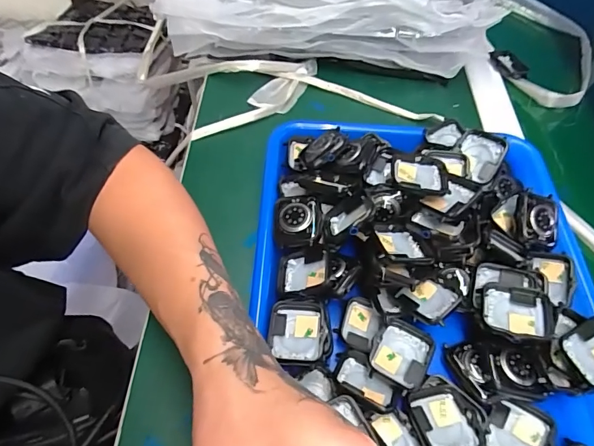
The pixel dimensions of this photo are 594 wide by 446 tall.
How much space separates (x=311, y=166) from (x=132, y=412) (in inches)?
8.87

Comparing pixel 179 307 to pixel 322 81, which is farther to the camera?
pixel 322 81

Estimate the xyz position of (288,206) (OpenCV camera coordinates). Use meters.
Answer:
(-0.007, -0.013, 0.321)

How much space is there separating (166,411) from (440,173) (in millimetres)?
262

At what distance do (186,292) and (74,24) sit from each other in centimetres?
97.2

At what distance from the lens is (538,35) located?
563mm

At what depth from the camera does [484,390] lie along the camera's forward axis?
0.271 m

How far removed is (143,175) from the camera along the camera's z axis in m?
0.305

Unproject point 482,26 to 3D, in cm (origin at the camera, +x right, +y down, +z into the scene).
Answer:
(18.7, -19.7, 41.6)

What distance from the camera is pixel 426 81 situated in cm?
46.9

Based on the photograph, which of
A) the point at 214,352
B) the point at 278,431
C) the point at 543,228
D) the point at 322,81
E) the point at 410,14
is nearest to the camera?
the point at 278,431

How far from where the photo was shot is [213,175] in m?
0.429

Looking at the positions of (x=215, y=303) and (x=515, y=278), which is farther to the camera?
(x=515, y=278)

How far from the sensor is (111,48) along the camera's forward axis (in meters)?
0.906

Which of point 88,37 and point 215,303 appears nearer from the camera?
point 215,303

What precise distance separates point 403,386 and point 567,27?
21.08 inches

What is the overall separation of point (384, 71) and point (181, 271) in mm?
346

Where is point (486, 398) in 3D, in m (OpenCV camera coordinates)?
(0.123, 0.114, 0.268)

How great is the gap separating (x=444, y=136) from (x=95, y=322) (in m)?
0.402

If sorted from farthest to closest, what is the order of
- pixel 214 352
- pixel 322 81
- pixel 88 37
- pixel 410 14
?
pixel 88 37, pixel 322 81, pixel 410 14, pixel 214 352

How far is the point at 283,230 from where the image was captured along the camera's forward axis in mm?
313

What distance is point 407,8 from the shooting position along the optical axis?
0.404 metres

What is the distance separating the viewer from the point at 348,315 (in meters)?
0.303
